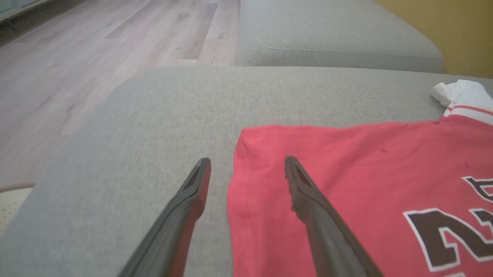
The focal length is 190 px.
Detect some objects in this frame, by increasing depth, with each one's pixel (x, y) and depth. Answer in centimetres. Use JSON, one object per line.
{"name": "red sports jersey", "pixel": [418, 197], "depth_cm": 15.9}
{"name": "gray sofa", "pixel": [94, 205], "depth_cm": 16.3}
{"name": "gray sofa", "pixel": [361, 34], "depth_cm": 47.2}

